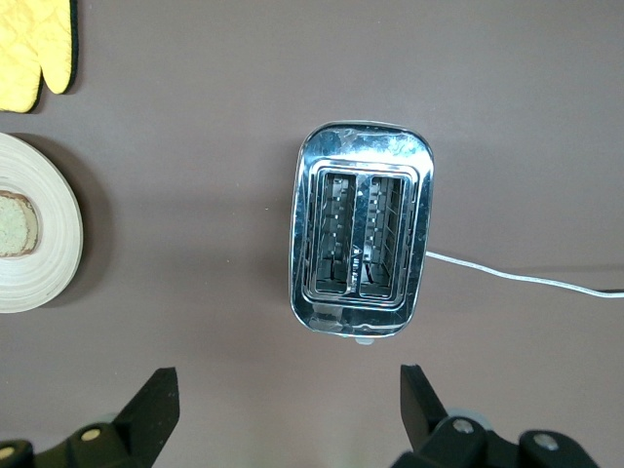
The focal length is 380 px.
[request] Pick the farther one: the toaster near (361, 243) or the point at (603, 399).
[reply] point at (603, 399)
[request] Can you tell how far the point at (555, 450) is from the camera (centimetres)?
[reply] 9.2
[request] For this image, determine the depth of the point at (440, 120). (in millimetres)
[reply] 566
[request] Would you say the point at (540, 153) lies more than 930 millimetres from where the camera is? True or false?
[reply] false
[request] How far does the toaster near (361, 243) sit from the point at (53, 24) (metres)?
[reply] 0.568
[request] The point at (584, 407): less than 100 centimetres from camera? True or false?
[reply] true
